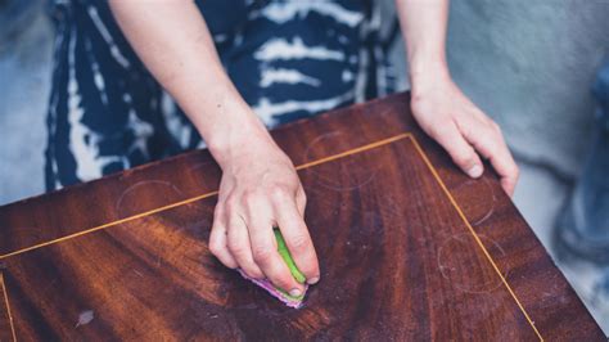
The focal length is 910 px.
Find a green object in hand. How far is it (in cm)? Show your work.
Pixel: (288, 257)
Opposite edges: (274, 229), (302, 283)
Apparent span = √((302 − 274)² + (283 − 229)²) = 61 px
Physical span ≈ 6.0 cm
Distance from the camera = focal length × physical span / apparent span = 910 × 6.0 / 61 = 89.5 cm
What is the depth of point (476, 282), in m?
0.91
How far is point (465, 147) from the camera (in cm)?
98.8
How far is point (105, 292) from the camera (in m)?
0.91
